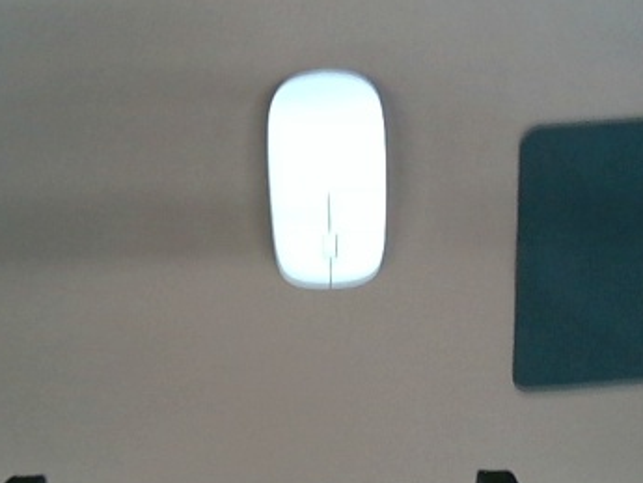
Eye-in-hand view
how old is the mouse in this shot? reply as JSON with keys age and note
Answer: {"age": null, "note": "can't tell the mouse's age from a photo"}
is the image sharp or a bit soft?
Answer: A bit soft and grainy
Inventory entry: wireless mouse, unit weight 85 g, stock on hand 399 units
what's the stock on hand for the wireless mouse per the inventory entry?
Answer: 399 units
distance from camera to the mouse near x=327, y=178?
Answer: 36.6cm.
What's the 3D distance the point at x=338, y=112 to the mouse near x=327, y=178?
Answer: 3.3cm.
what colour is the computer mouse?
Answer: White
